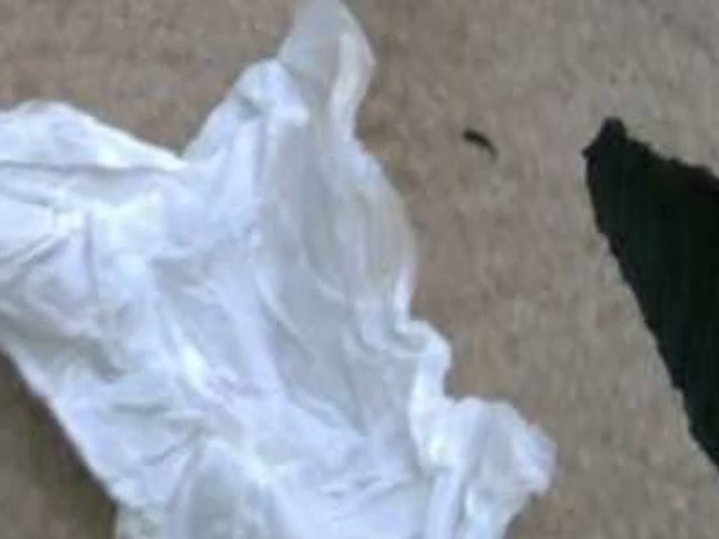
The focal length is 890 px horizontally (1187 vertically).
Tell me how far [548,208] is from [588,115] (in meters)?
0.023

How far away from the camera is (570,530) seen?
0.185 meters

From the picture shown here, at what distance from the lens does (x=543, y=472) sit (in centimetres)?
17.8

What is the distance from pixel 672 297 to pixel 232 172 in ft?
0.305

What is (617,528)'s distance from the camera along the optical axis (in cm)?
18.6

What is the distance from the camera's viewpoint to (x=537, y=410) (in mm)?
192

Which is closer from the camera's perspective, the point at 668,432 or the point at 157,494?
the point at 157,494

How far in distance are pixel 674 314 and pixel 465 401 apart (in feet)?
0.210

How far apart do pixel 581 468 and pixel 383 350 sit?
0.043m

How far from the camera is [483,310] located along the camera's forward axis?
198 mm

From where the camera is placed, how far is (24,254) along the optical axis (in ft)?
0.548

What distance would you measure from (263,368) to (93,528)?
0.132 ft

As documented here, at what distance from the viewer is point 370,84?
21.5 cm

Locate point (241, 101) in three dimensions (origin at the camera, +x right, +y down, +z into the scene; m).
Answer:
(-0.026, -0.028, 0.193)

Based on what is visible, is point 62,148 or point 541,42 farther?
point 541,42

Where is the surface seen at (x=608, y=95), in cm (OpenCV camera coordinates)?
(5.7, -3.2, 22.4)

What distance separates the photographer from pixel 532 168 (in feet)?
0.697

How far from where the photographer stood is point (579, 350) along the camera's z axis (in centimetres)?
19.9

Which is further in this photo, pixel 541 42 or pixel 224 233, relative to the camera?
pixel 541 42

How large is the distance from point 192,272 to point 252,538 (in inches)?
1.60

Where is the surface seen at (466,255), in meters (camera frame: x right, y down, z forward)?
(0.022, -0.003, 0.201)
